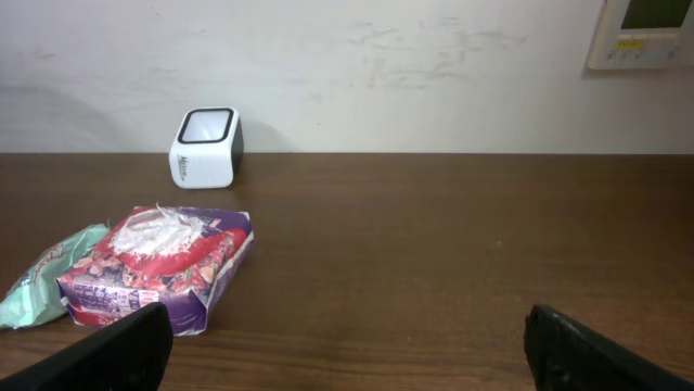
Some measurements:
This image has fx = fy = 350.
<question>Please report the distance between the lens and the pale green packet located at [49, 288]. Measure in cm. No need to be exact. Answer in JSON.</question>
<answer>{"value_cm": 28}</answer>
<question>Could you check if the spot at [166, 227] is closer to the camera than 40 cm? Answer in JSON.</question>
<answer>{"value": true}</answer>
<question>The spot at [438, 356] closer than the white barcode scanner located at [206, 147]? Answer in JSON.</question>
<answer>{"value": true}</answer>
